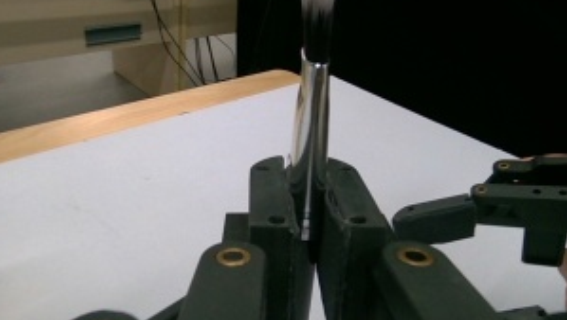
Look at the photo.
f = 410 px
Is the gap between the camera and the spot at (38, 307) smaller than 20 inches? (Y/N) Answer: Y
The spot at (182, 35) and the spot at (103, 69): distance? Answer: About 26.8 inches
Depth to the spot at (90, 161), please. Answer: About 15.0 inches
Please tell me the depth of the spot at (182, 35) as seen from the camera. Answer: About 65.5 inches
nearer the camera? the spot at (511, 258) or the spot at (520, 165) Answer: The spot at (520, 165)
